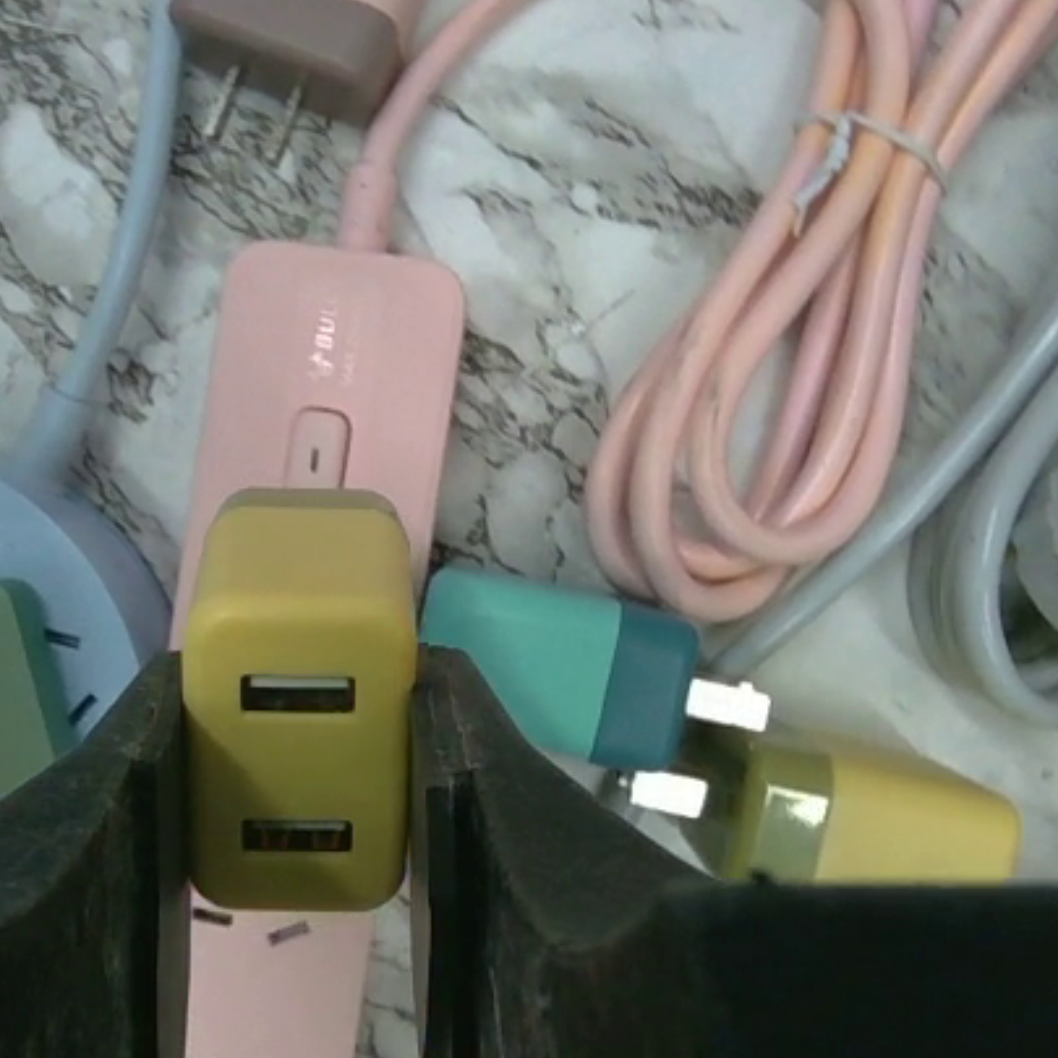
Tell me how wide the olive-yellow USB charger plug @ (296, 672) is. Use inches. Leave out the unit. 1.0
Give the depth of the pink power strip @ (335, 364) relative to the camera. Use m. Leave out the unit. 0.201
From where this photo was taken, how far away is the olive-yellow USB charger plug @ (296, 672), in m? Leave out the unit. 0.123
